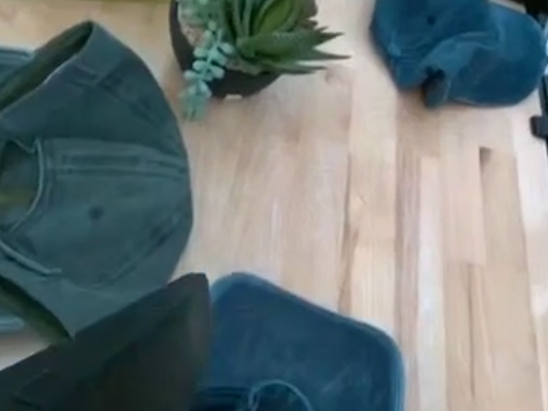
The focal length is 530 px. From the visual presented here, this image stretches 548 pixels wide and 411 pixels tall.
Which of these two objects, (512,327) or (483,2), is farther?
(483,2)

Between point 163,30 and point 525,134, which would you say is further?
point 525,134

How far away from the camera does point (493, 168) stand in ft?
1.673

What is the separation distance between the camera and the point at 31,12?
1.424 ft

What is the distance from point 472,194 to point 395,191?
3.33 inches

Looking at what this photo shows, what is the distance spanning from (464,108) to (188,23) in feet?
0.980

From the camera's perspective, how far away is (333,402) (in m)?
0.345

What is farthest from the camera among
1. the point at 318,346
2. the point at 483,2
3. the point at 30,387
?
the point at 483,2

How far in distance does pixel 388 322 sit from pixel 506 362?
0.112m

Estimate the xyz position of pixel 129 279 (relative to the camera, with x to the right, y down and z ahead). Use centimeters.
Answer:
(-9.1, 4.8, 35.4)

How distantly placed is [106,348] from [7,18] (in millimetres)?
424

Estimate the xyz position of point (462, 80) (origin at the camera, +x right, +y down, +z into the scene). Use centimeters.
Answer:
(18.7, -12.4, 50.3)

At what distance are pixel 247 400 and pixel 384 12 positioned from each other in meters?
0.398

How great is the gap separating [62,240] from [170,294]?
0.278 metres

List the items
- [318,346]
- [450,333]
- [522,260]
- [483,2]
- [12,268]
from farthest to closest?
[483,2], [522,260], [450,333], [318,346], [12,268]

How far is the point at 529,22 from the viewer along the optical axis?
565 mm

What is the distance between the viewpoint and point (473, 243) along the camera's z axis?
46.4 cm

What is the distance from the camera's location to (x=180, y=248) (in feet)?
1.231

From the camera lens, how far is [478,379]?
1.341ft

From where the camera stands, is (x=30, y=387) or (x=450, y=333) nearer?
(x=30, y=387)

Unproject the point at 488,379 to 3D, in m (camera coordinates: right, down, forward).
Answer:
(0.174, 0.141, 0.411)

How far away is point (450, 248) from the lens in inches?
17.88

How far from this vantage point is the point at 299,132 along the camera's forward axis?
45.9 centimetres
